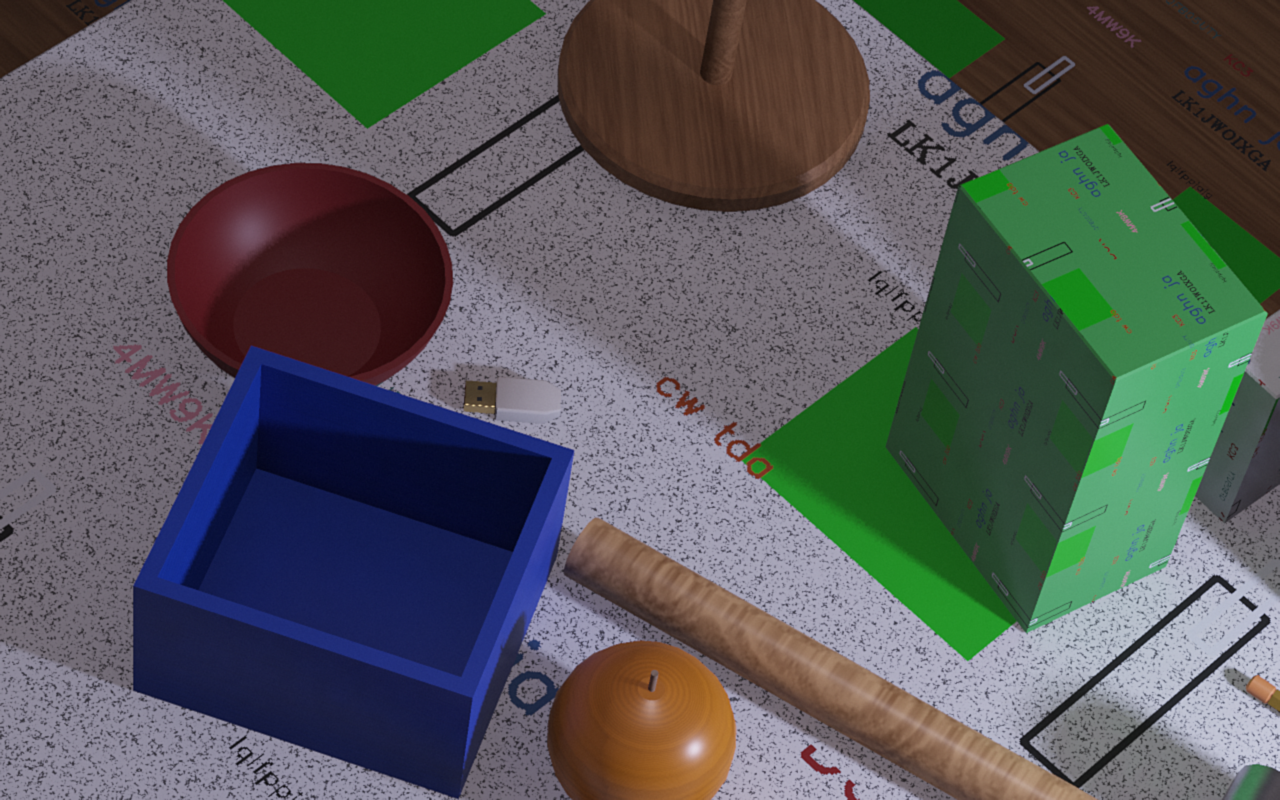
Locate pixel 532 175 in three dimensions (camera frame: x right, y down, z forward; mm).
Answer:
(-43, -90, 1487)

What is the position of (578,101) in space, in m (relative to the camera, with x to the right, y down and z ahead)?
(-0.025, -0.121, 1.494)

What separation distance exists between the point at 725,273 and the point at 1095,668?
0.223 metres

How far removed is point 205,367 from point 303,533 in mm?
87

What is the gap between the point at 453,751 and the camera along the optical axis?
1.287 meters

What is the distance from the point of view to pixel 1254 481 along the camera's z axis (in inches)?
55.45

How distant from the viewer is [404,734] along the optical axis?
1.288m

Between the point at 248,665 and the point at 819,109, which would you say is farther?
the point at 819,109

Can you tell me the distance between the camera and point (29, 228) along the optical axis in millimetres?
1442

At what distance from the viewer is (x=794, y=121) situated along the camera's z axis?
1501 mm

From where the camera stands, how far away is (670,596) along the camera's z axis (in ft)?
4.409

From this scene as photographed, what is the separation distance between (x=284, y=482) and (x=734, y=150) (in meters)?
0.241

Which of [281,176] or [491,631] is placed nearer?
[491,631]

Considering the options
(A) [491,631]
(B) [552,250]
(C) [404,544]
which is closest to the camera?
(A) [491,631]

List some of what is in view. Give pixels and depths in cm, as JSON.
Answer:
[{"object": "USB stick", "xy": [514, 399], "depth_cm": 140.9}, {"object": "bin", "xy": [352, 561], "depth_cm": 136.3}]

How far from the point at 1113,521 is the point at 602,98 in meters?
0.293

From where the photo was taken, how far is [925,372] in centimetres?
137.2

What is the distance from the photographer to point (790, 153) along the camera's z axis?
4.889ft
